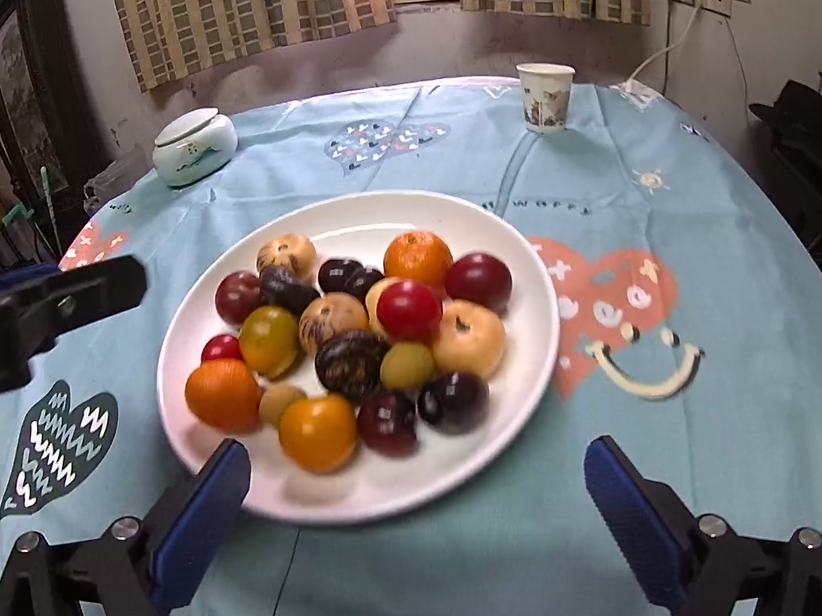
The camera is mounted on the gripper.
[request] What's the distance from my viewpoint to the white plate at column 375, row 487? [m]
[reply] Maybe 0.187 meters.
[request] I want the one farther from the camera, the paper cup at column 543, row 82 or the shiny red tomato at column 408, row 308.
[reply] That would be the paper cup.
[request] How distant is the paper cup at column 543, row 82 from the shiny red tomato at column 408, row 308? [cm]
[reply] 37.4 centimeters or so.
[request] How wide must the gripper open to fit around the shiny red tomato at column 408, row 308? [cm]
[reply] 3.3 centimeters or so.
